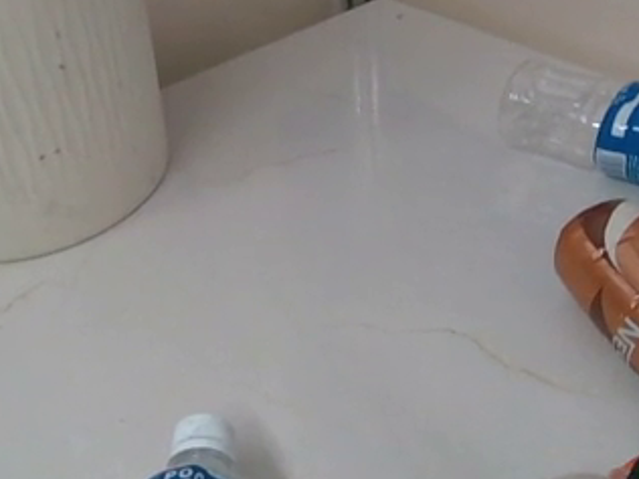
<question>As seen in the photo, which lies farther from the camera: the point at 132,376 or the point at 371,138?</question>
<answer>the point at 371,138</answer>
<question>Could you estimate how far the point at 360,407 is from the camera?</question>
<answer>~0.428 metres</answer>
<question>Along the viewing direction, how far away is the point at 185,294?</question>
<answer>~0.508 metres</answer>
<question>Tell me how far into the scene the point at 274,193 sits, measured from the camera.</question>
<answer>~0.587 metres</answer>
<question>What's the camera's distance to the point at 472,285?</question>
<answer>~0.494 metres</answer>
